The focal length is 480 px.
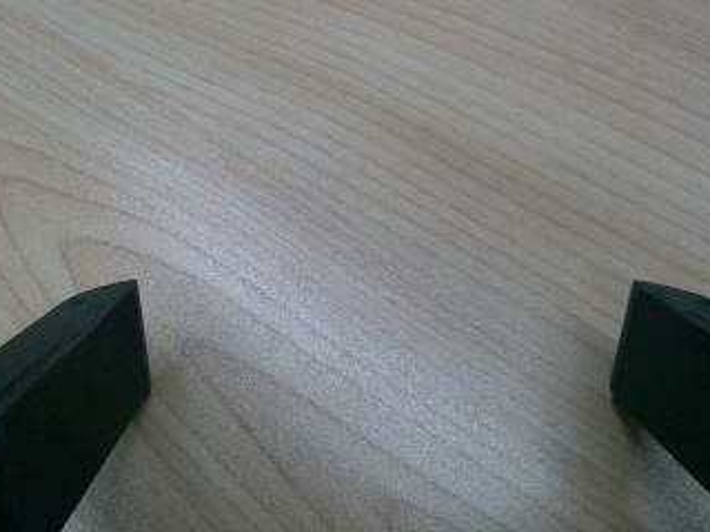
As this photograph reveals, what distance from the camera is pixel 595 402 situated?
10.5 cm

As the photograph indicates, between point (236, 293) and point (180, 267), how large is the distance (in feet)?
0.05

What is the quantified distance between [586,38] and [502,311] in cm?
9.9

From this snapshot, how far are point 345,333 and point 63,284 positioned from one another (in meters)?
0.07

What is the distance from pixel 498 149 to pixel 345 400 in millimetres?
79

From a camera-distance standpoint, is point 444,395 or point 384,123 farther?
point 384,123

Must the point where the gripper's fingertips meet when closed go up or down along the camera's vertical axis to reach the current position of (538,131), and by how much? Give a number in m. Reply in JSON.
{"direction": "up", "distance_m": 0.044}

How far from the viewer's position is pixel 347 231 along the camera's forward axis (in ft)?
0.40

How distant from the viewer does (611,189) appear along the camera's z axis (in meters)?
0.13

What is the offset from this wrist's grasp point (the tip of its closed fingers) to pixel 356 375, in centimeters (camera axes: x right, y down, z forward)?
(-0.4, 1.8, -0.7)

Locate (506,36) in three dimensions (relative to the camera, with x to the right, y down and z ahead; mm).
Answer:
(48, -72, 153)

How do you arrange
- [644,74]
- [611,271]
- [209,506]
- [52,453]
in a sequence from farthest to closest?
[644,74]
[611,271]
[209,506]
[52,453]

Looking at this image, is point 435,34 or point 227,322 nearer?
point 227,322

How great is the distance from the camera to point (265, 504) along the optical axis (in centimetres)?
9.4

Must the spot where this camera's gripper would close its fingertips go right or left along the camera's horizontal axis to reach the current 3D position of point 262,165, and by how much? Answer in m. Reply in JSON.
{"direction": "left", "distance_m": 0.029}

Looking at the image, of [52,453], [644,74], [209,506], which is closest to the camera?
[52,453]

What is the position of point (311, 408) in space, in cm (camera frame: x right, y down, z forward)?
(-0.9, 3.1, 10.3)

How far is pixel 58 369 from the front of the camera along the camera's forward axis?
2.36 inches

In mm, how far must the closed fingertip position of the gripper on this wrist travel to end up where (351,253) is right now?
12

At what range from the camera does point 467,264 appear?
11.8 cm

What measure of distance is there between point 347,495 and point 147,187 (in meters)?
0.09

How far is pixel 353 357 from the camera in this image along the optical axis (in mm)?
108

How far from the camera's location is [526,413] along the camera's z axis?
103 millimetres

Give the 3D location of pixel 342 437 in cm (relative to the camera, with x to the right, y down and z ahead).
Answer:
(-0.3, 3.6, 10.0)

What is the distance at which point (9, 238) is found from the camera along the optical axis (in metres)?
0.12

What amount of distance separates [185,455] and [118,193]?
70 mm

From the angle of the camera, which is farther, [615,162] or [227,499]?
[615,162]
